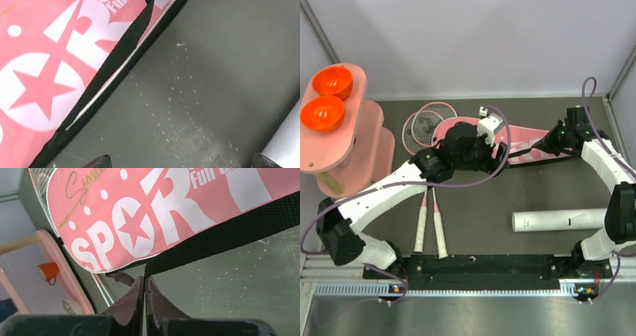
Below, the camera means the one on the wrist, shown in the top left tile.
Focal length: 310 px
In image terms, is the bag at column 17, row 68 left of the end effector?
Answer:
yes
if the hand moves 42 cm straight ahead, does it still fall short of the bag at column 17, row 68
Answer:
no
